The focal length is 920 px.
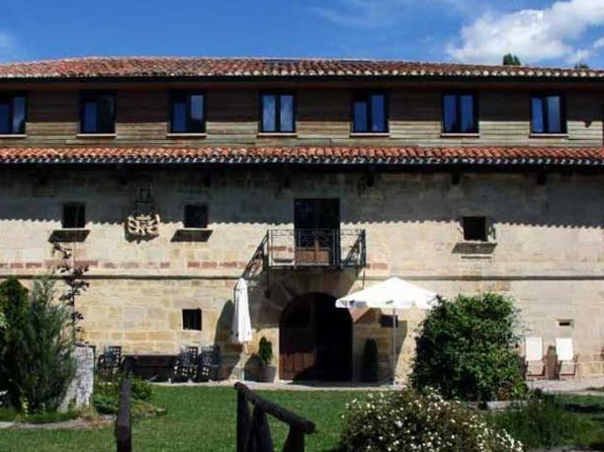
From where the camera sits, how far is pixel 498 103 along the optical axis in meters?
26.1

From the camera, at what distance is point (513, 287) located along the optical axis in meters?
24.7

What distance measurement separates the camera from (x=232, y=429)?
45.5ft

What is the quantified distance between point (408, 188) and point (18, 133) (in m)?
11.1

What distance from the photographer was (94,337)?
2457 centimetres

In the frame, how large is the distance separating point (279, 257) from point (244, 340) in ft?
8.00

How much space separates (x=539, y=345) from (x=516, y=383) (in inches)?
261

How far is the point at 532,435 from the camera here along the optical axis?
12.4 metres

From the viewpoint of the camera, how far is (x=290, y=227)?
2456 centimetres

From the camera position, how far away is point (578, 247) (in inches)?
981

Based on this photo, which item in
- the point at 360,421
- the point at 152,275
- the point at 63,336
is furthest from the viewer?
the point at 152,275

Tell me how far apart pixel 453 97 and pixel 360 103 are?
2634mm

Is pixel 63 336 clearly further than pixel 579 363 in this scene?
No

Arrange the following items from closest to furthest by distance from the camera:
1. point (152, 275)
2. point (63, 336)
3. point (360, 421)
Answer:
1. point (360, 421)
2. point (63, 336)
3. point (152, 275)

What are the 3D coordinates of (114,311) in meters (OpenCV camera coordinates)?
(-5.01, 2.28, 24.51)

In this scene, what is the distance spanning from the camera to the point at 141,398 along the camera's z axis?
1684 centimetres

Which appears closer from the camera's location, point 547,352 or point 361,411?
point 361,411

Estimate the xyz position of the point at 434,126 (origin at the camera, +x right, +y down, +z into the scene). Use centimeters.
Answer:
(370, -278, 2586)

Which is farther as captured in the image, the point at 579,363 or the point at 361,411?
the point at 579,363

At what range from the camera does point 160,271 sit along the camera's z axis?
80.5ft

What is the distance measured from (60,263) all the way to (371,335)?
27.8 feet

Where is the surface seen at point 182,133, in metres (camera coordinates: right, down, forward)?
(-3.35, -2.59, 25.71)

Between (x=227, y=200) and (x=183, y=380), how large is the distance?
4871 millimetres
